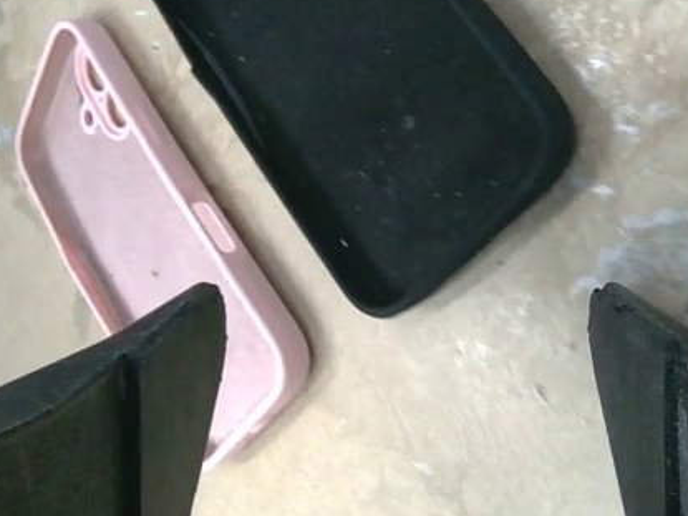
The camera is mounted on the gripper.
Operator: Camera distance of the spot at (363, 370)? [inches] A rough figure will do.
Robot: Approx. 8 in.
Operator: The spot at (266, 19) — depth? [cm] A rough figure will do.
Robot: Approx. 20 cm.
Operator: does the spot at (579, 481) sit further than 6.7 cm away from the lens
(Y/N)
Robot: Y.
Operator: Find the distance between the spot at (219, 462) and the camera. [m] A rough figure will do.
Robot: Approx. 0.24 m.
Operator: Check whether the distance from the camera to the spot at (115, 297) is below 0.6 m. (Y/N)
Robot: Y.
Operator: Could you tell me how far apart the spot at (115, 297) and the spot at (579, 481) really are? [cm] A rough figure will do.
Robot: Approx. 18 cm.
